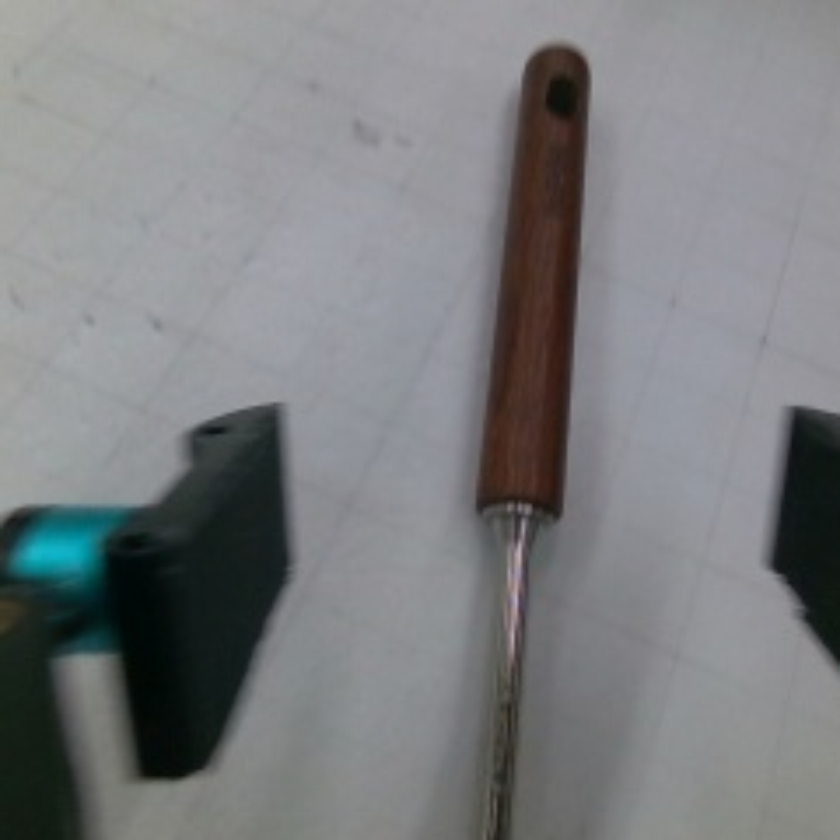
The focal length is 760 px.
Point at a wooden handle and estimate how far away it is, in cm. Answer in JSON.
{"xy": [523, 467], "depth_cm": 14.5}
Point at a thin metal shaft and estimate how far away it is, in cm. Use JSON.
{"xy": [516, 519], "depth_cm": 14.7}
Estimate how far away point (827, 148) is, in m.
0.213
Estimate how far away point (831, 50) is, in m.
0.231
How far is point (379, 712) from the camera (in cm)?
13.9
